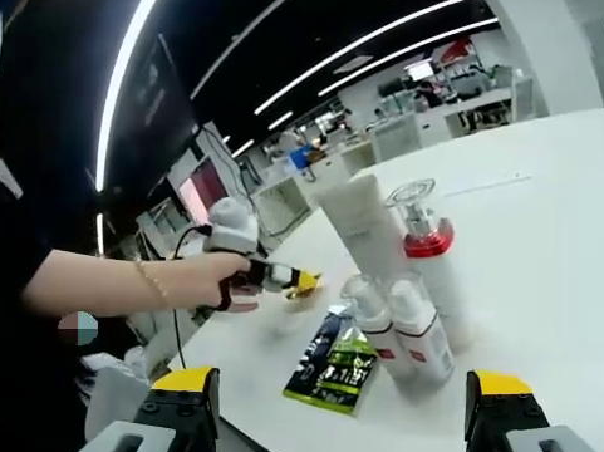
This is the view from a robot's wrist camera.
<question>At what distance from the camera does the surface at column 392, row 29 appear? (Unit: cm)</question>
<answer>About 381.5 cm from the camera.</answer>
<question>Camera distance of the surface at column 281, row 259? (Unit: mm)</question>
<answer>I'd estimate 745 mm.</answer>
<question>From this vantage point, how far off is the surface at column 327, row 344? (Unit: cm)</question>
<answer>Roughly 32.2 cm.</answer>
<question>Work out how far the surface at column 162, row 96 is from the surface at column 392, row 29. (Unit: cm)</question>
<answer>About 505.7 cm apart.</answer>
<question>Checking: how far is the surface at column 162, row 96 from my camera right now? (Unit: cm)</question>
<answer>Roughly 65.9 cm from the viewpoint.</answer>
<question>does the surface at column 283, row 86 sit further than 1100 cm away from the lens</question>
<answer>No</answer>
